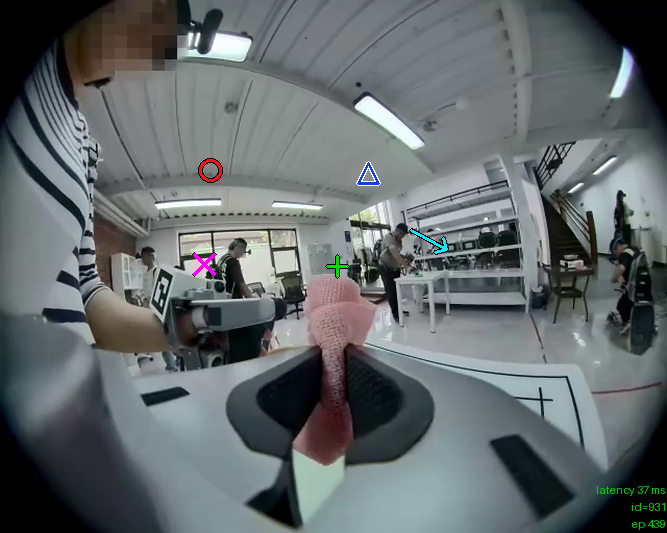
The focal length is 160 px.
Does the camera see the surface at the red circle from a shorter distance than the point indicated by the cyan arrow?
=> yes
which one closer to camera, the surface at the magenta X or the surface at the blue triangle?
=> the surface at the blue triangle
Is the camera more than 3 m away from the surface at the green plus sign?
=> yes
